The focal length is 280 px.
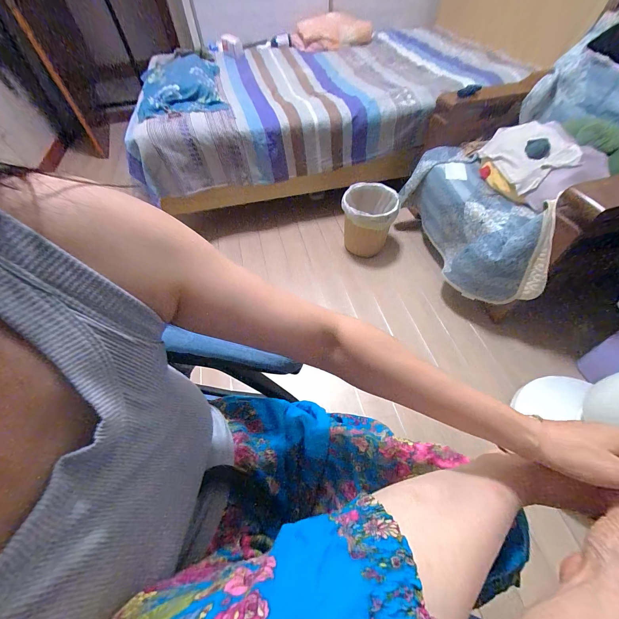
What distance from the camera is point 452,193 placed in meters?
1.282

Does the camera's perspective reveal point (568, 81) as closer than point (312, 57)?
Yes

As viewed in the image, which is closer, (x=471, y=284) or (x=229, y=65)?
(x=471, y=284)

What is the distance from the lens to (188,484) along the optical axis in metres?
0.283

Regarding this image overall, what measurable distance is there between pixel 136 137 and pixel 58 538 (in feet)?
5.335

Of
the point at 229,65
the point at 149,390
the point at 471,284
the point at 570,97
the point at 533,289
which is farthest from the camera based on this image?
the point at 229,65

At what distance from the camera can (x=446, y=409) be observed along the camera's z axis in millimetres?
295

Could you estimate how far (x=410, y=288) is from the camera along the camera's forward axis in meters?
1.476

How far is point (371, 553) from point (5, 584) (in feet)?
0.623

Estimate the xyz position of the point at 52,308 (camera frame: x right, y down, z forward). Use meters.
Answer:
(-0.138, -0.001, 0.152)

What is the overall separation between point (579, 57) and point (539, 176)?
0.694 metres

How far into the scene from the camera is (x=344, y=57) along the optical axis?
1576mm

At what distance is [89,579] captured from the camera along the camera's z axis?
16.2 centimetres

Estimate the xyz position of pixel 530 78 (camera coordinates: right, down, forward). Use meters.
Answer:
(1.083, -1.133, 1.390)

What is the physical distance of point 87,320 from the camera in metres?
0.163

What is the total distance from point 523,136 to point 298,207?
3.701ft

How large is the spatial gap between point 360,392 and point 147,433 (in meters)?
0.922

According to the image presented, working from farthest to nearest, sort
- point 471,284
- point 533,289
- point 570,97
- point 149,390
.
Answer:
point 570,97 > point 471,284 > point 533,289 > point 149,390

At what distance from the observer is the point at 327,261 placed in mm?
1606

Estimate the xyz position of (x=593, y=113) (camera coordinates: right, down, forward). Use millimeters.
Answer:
(1221, -842, 1219)

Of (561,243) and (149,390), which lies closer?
(149,390)

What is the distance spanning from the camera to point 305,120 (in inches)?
57.00

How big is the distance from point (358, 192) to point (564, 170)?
80.7cm
